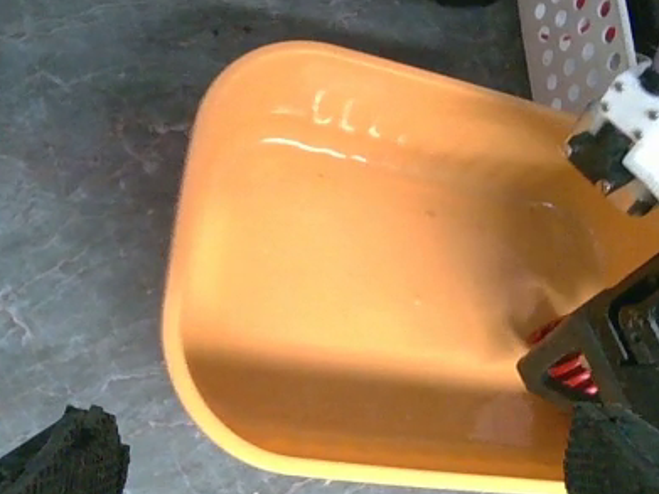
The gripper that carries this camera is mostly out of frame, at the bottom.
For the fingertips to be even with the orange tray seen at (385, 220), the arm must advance 22.6cm.
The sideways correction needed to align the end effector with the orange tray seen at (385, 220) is 1.4cm to the right.
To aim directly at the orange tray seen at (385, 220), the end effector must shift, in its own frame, down.
